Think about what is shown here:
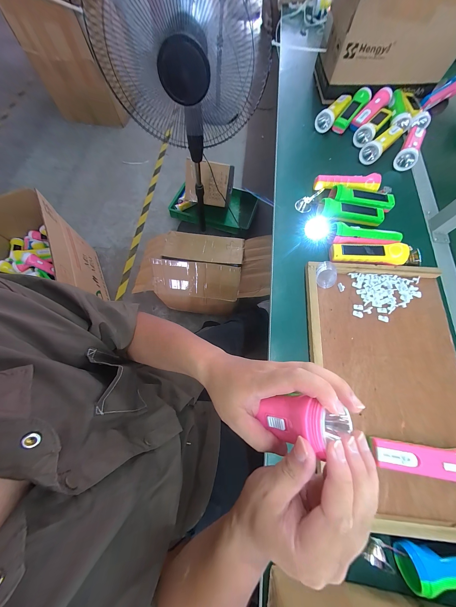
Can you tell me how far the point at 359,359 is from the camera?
0.42 m

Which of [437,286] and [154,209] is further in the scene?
[154,209]

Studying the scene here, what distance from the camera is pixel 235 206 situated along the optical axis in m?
1.44

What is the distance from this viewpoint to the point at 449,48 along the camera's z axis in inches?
23.27

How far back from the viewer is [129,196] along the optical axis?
1.58 meters

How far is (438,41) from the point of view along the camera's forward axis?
58.1cm

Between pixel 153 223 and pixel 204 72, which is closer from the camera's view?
pixel 204 72

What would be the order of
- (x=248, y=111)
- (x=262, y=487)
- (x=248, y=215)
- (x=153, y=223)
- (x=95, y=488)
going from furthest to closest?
(x=153, y=223) > (x=248, y=215) > (x=248, y=111) > (x=95, y=488) > (x=262, y=487)

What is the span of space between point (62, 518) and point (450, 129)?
7.820 ft

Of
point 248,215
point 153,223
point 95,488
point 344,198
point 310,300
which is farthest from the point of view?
point 153,223

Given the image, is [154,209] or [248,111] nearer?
[248,111]

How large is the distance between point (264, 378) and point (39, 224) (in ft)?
4.49

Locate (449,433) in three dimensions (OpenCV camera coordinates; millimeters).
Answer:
(401, 236, 373)

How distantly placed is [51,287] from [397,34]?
1.05 m

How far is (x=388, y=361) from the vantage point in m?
0.42

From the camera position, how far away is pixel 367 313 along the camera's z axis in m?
0.45

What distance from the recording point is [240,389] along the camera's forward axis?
7.94 inches

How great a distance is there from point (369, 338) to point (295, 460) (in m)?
0.37

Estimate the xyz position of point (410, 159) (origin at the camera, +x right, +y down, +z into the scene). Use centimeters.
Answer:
(50.8, -40.1, 57.5)

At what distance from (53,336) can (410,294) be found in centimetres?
65.2

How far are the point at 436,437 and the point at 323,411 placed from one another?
0.39 metres

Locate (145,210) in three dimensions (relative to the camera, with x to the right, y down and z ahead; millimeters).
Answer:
(-590, -667, 1476)

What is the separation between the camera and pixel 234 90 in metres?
0.55
